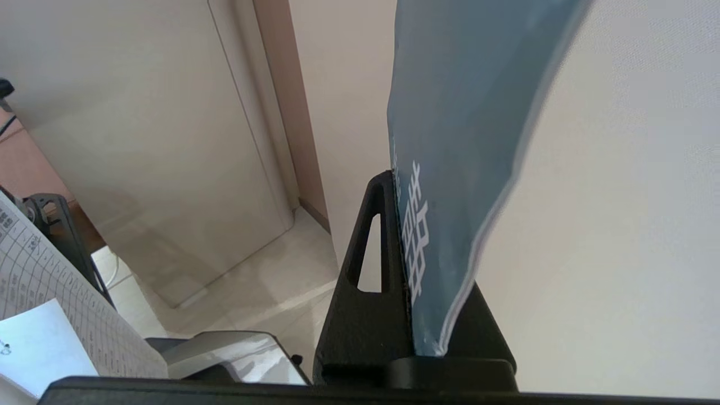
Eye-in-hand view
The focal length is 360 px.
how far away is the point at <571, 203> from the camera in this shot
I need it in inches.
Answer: 11.4 in
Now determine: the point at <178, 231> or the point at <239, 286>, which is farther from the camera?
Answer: the point at <239, 286>
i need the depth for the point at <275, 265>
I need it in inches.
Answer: 41.1 in
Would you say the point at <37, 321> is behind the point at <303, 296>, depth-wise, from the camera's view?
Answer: no
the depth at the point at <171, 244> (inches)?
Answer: 34.5 in
